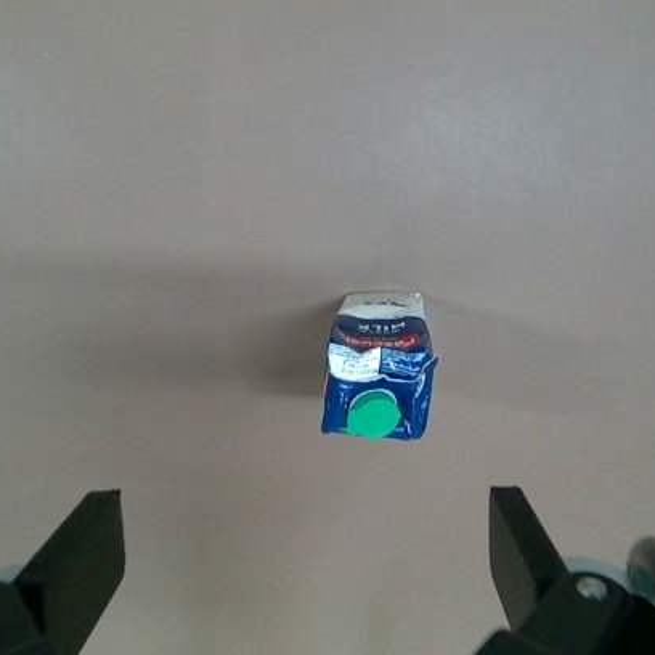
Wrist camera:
In what sideways direction, relative to this photo, does the green cap seen at [373, 414] have to be moved to line up with the gripper? Left
From the camera's viewpoint, is the blue milk carton seen at [381, 362] to the left of the gripper? No
